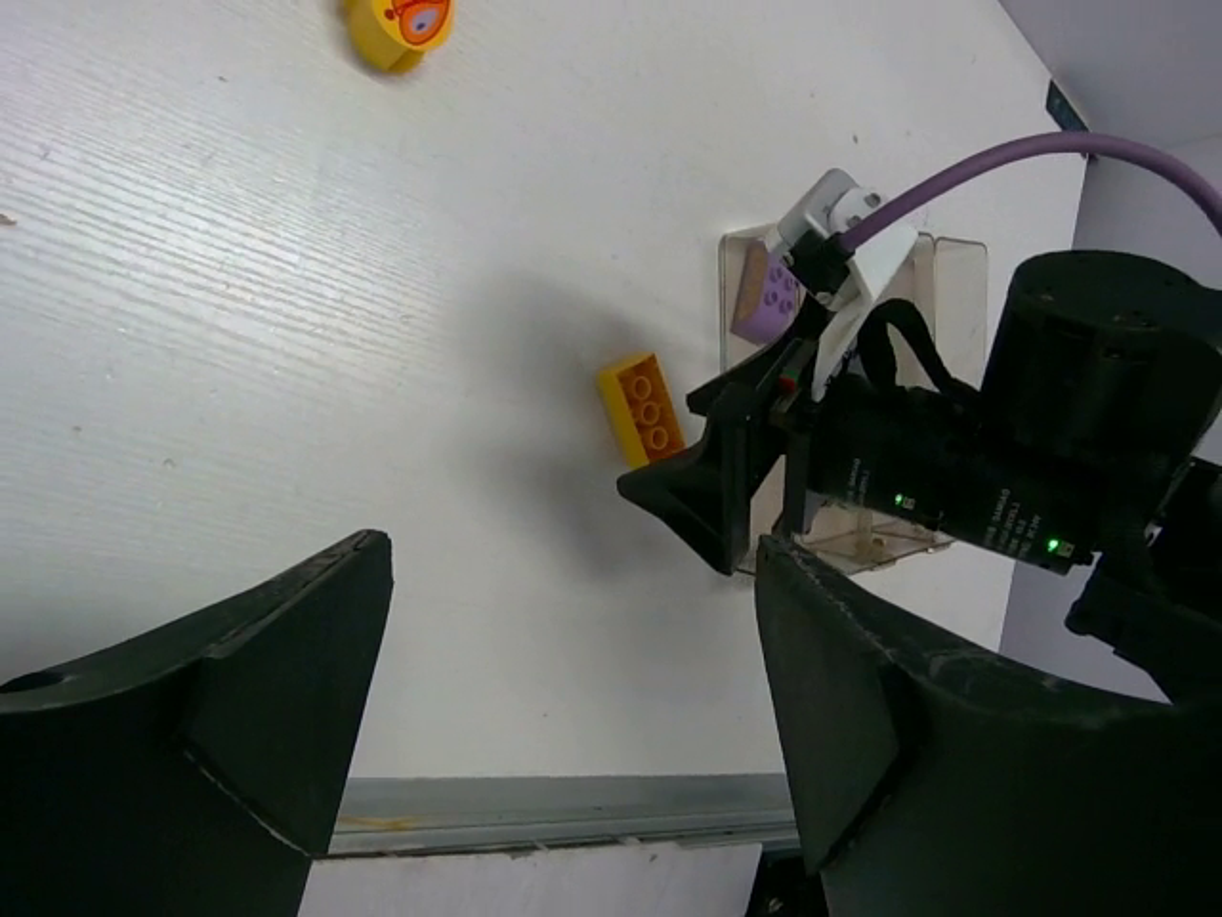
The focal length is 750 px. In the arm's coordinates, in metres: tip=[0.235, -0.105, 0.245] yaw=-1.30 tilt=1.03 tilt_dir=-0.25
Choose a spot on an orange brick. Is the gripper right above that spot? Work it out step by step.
Orange brick: pixel (644, 405)
Spot straight below the gripper: (257, 483)
Error right in the image ~ 0.204 m
Error up in the image ~ 0.037 m
Image right, in the arm's axes = (cos(yaw), sin(yaw)) = (cos(-1.30), sin(-1.30)) = (0.267, -0.964)
Image up, in the arm's axes = (-sin(yaw), cos(yaw)) = (0.964, 0.267)
Move = error right * image right + error up * image up = 0.204 * (0.267, -0.964) + 0.037 * (0.964, 0.267) = (0.090, -0.187) m
Goal = tip + move = (0.235, -0.105) + (0.090, -0.187) = (0.325, -0.292) m
Length of the move = sqrt(0.090**2 + (-0.187)**2) = 0.208 m
Lined up (within 0.02 m)? 0.208 >= 0.02, so no
